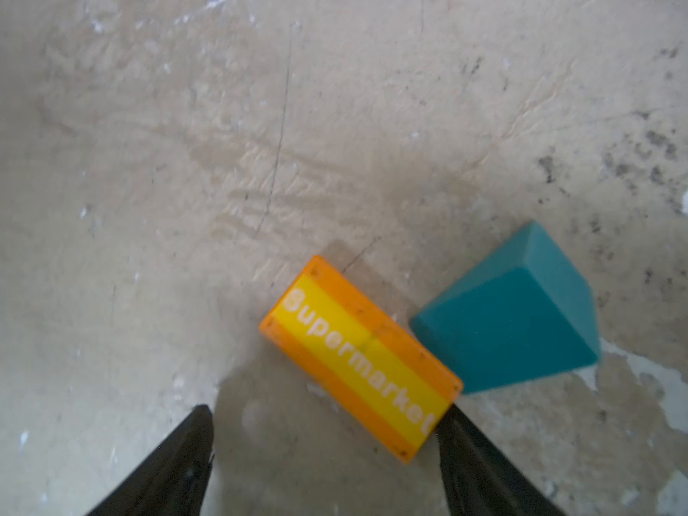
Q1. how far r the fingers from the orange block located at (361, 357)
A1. 26 mm.

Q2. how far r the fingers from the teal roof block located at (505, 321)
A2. 63 mm.

